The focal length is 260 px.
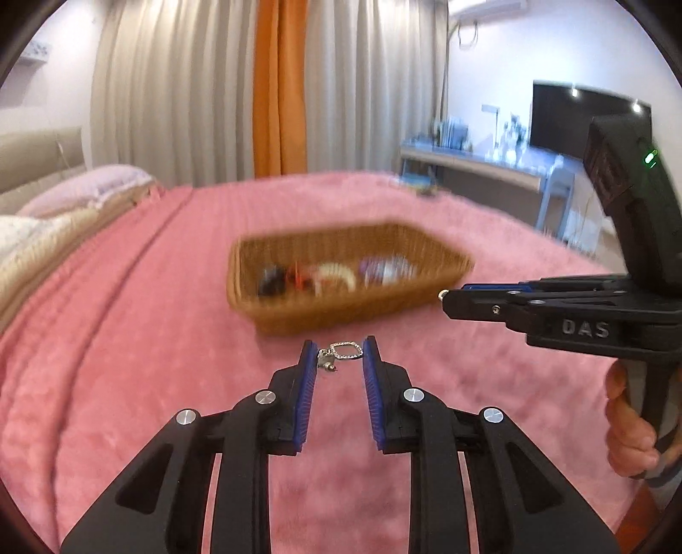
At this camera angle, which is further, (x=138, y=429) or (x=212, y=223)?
(x=212, y=223)

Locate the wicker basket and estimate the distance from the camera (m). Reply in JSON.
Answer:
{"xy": [426, 293], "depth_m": 0.295}

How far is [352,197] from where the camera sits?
2.828ft

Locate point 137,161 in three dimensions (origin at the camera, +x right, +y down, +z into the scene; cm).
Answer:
(-155.0, -92.0, 138.6)

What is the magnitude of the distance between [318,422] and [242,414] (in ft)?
0.449

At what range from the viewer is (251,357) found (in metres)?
0.244

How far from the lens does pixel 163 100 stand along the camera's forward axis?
4.042 ft

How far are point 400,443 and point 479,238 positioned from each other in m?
0.605

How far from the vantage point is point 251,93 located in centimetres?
147.8

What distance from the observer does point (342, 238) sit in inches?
16.05

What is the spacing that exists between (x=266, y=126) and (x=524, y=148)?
6.413 feet

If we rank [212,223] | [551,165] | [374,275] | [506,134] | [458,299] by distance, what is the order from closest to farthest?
[458,299], [374,275], [212,223], [551,165], [506,134]

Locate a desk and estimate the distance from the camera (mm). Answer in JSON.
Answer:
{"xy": [477, 162], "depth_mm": 1369}

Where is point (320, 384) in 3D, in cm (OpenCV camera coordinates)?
(-1.8, 9.0, 22.0)

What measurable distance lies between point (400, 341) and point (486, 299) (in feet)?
0.492

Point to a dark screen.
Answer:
(567, 114)

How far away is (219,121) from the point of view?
59.08 inches

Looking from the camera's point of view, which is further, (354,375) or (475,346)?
(475,346)

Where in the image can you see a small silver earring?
(344, 352)

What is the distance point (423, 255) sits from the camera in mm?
384

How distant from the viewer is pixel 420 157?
1.890m

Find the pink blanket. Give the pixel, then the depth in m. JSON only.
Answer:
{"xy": [127, 362], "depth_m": 0.212}
